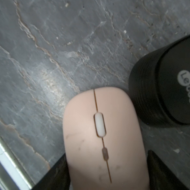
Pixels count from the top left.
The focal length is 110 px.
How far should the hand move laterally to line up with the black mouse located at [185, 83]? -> right by 46 mm
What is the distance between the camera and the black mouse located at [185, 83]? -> 68 mm
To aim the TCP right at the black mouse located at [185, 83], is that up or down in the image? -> up
